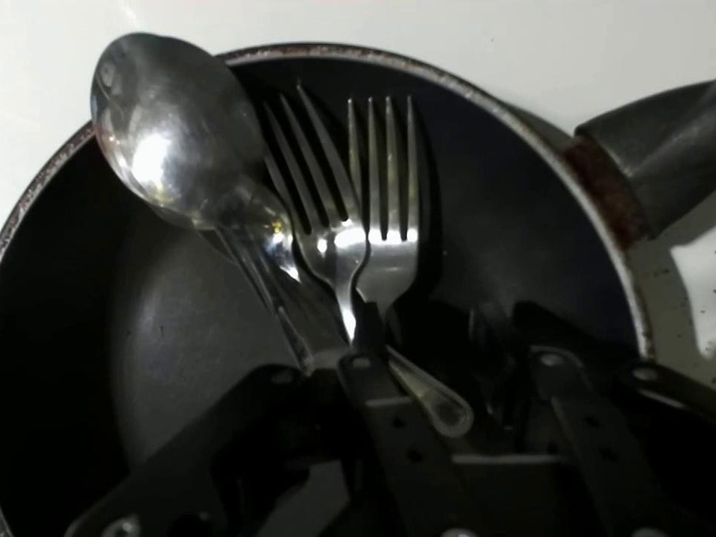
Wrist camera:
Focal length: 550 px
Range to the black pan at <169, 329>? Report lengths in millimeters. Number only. 196
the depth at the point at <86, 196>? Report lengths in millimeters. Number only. 170
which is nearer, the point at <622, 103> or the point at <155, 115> point at <155, 115>
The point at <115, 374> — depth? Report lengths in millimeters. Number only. 193
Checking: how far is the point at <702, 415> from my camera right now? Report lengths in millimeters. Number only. 109
